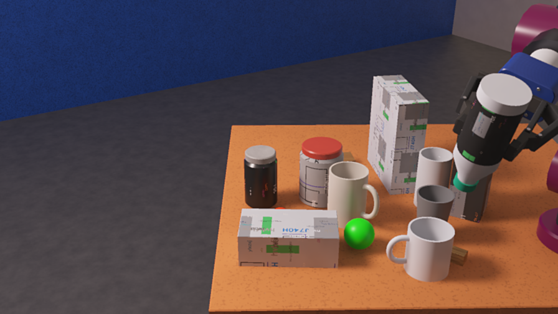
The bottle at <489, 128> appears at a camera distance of 0.69 m.
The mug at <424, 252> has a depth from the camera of 1.00 m.
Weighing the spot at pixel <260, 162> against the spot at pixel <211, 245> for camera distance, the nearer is the spot at pixel <260, 162>.
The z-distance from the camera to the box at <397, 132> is 1.22 m.
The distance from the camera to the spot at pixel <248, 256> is 1.05 m.
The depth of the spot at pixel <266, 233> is 1.04 m.
